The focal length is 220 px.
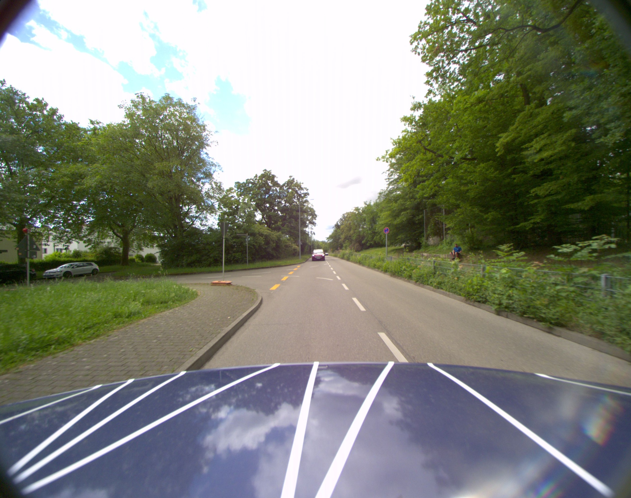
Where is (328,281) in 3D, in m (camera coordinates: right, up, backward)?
(0.61, -1.59, -11.73)

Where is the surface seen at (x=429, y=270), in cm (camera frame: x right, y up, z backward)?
(488, -82, -956)

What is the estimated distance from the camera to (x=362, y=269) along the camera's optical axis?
56.5 ft

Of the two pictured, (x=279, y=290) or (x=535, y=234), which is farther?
(x=535, y=234)

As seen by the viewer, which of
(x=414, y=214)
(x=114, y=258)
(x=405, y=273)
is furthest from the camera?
(x=114, y=258)

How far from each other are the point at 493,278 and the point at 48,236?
45165mm

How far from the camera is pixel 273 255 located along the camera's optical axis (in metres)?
28.0

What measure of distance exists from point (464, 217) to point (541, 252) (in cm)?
438

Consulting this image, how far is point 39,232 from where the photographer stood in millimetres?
22872

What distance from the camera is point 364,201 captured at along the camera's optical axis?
70.3 metres

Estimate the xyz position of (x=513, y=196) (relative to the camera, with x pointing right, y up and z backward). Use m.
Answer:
(11.06, 3.12, -12.47)

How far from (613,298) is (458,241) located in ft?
53.3

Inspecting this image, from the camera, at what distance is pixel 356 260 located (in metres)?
22.8

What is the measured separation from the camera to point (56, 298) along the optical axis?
5900mm

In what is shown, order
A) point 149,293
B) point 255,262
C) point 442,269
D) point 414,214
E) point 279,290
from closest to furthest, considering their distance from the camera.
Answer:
point 149,293 → point 442,269 → point 279,290 → point 255,262 → point 414,214

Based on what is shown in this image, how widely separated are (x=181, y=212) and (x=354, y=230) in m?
56.7

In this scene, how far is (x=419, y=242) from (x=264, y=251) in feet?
61.2

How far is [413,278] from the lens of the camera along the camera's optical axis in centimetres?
931

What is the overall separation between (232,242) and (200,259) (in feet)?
12.8

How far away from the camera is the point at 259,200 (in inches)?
1214

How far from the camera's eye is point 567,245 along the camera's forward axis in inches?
491

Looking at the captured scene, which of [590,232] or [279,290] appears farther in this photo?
[590,232]

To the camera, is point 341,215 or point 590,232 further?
point 341,215
